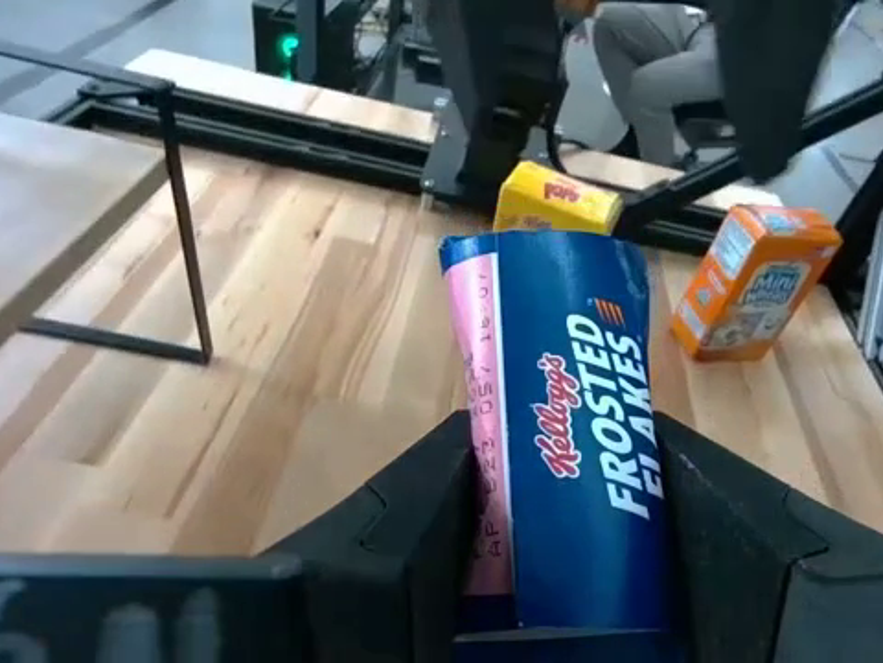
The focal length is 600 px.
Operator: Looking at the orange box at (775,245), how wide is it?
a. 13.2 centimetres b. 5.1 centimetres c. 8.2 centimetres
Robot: c.
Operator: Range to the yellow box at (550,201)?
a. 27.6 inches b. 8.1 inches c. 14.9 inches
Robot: c.
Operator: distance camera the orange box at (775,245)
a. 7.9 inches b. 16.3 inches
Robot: b.
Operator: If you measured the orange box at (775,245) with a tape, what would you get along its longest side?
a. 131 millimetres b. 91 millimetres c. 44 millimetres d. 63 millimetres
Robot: a.
